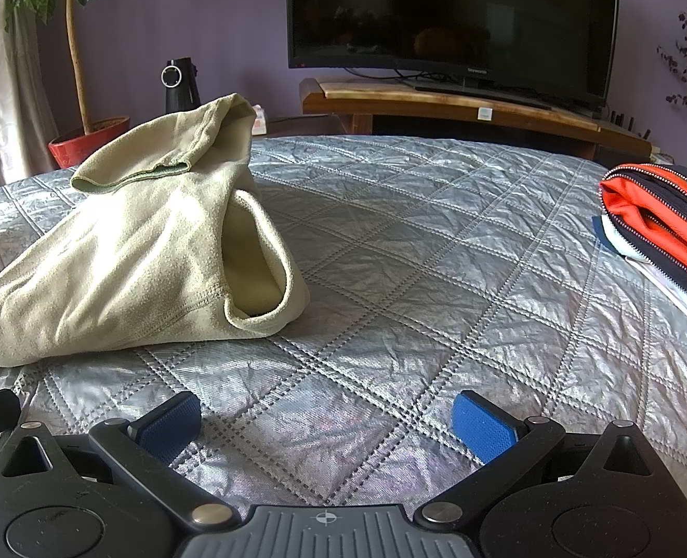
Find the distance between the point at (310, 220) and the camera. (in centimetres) It's about 26.0 centimetres away.
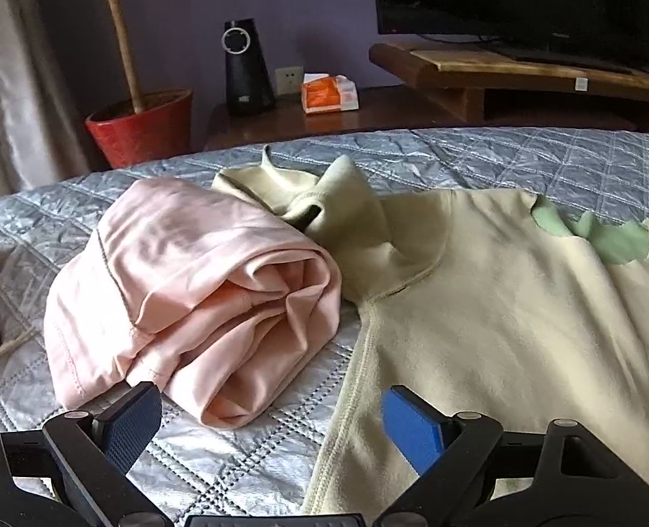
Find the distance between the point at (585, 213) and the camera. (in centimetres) It's about 29.8 centimetres away.
